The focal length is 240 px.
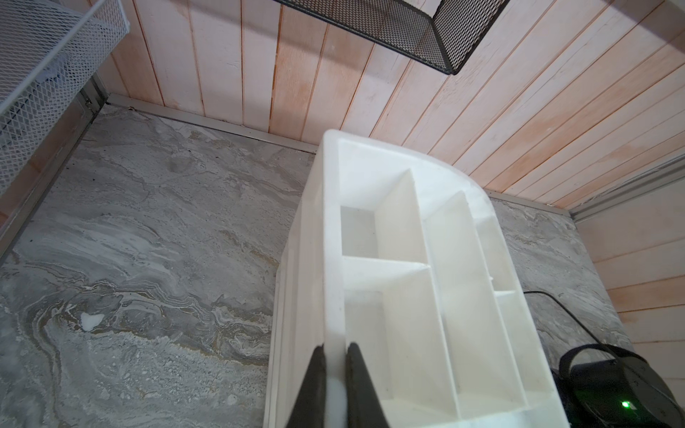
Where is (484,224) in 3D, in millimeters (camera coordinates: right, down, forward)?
(131, 4, 212)

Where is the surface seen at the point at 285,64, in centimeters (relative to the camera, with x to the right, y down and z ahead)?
(-8.2, -23.0, 38.1)

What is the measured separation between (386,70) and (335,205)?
1.173 feet

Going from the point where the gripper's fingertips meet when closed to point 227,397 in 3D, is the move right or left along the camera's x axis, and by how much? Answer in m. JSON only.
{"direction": "left", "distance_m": 0.125}

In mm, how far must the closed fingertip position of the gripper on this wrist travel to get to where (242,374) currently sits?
255

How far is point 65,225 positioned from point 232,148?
0.231 m

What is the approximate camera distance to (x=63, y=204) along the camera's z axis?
1.004 ft

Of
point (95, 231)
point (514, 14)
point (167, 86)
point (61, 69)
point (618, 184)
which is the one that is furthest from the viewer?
point (618, 184)

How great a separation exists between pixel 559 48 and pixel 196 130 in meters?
0.590

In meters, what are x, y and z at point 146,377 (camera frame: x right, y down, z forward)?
(-0.207, 0.161, 0.261)

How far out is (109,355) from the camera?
0.259 meters

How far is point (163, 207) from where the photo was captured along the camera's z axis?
0.342 meters

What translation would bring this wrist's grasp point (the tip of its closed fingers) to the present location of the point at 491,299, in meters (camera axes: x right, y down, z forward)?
(0.112, 0.004, 0.078)

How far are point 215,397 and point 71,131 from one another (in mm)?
401

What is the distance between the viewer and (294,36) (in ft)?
1.150

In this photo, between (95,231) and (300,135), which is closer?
(95,231)

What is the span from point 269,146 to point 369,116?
19.6 centimetres

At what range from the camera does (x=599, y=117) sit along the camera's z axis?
1.506 ft

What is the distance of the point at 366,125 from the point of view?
47.3 centimetres

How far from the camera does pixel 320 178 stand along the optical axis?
0.465ft

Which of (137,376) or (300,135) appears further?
(300,135)

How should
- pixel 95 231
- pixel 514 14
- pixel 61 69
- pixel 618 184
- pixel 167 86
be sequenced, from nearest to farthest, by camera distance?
pixel 61 69 → pixel 95 231 → pixel 514 14 → pixel 167 86 → pixel 618 184

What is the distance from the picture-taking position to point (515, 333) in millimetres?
181

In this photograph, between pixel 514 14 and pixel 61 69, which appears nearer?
pixel 61 69

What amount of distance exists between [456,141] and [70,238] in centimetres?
64.1

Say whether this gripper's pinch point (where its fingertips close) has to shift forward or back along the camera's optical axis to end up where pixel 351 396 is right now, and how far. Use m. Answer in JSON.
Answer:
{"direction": "back", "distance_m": 0.026}

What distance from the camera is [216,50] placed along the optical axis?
0.364 m
